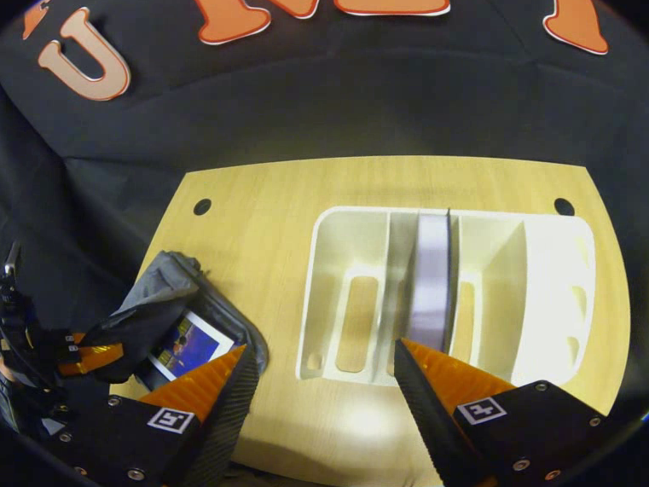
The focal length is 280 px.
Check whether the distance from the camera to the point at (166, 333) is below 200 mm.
no
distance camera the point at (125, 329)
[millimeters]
312
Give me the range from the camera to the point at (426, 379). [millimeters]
99
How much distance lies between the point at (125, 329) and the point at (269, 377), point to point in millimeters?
250
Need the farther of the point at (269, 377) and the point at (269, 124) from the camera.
point at (269, 124)
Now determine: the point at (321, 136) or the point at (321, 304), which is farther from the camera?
point at (321, 136)
